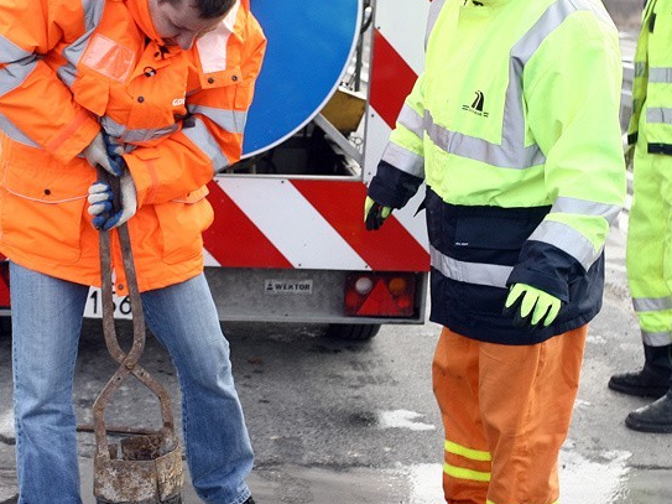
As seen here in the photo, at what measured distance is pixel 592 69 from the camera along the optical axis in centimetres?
308

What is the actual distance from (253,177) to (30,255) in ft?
4.82

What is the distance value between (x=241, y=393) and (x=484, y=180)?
196 cm

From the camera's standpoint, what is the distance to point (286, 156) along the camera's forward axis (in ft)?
16.9

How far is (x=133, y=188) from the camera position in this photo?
3212 mm

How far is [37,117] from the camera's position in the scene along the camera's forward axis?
310cm

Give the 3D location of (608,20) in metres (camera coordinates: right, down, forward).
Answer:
(0.68, -0.58, 3.21)

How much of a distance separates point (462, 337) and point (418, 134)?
0.59 metres

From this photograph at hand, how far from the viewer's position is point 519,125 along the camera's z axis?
10.4ft

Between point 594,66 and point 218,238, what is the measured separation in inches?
76.2

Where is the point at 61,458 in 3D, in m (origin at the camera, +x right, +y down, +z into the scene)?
(-0.72, 0.54, 3.33)

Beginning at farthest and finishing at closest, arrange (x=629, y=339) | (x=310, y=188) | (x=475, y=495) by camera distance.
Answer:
(x=629, y=339) > (x=310, y=188) > (x=475, y=495)

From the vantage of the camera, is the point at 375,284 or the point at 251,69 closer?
the point at 251,69

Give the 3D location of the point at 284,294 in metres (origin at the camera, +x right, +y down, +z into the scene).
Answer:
(-0.20, 0.16, 4.85)

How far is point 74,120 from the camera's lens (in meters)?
3.12

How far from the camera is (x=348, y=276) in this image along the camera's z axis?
486 centimetres

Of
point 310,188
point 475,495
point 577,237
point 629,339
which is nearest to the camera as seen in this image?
point 577,237

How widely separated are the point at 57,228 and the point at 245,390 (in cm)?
183

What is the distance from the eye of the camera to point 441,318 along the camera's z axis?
346cm

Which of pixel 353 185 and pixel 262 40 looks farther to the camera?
pixel 353 185

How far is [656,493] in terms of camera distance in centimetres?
420

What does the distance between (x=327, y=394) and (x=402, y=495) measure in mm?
929

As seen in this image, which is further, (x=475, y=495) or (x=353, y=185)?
(x=353, y=185)
